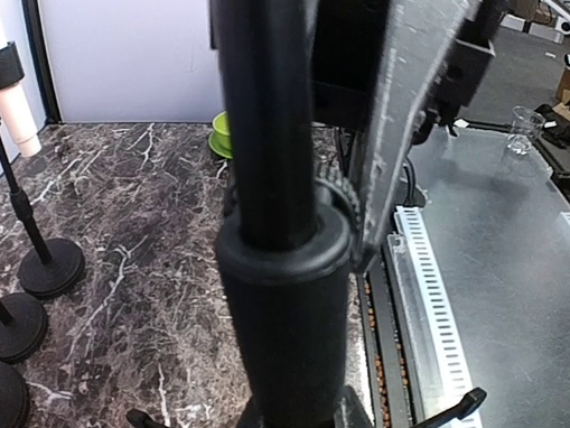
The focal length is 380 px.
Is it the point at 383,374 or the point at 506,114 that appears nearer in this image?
the point at 383,374

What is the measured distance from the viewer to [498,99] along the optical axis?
2751mm

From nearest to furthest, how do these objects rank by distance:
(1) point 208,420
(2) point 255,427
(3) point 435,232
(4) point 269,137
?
(4) point 269,137
(2) point 255,427
(1) point 208,420
(3) point 435,232

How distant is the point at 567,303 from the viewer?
477mm

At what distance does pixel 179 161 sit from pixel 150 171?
6.1 centimetres

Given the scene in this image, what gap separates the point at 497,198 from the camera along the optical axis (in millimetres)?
667

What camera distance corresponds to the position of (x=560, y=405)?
0.36m

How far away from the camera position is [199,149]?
748 millimetres

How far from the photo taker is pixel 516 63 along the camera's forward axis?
364.1 centimetres

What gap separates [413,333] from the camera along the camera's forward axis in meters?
0.45

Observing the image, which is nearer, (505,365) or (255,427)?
(255,427)

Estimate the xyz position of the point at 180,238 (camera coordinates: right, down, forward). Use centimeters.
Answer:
(-15.7, 3.7, 56.6)

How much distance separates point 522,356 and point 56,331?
23.97 inches

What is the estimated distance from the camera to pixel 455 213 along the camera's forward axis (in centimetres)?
63.1

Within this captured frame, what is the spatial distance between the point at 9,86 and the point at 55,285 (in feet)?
0.91

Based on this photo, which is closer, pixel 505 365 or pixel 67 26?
pixel 505 365

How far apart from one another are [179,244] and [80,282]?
0.523 ft

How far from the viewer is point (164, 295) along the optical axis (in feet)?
1.59

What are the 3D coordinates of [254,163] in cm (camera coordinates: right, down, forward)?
(-0.3, -0.6, 4.4)

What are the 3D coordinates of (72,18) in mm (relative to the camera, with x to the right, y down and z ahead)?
(-509, -457, 734)

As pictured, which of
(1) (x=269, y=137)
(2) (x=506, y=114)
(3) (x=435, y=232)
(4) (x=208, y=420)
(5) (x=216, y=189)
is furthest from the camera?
(2) (x=506, y=114)

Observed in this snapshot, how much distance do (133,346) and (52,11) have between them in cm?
80.2

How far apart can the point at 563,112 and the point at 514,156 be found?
9.000 ft
